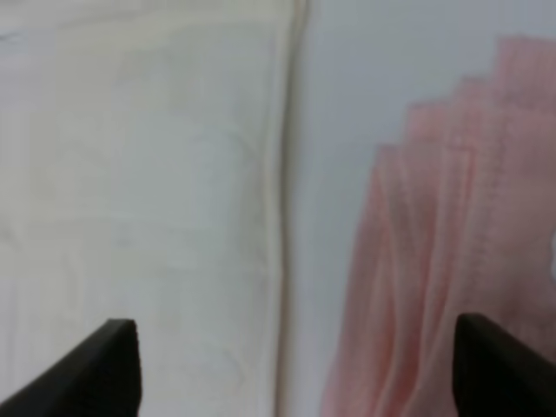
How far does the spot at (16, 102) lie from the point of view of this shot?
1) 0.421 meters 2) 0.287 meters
2) 0.287 meters
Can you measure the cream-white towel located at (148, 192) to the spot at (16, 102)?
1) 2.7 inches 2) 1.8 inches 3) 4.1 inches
3) 4.1 inches
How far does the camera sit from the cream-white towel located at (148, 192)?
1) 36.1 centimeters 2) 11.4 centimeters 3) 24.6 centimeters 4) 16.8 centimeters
3) 24.6 centimeters
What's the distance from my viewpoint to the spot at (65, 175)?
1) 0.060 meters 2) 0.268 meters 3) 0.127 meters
2) 0.268 meters
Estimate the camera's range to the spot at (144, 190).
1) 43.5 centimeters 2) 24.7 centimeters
2) 24.7 centimeters
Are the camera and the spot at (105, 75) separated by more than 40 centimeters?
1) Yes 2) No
2) No
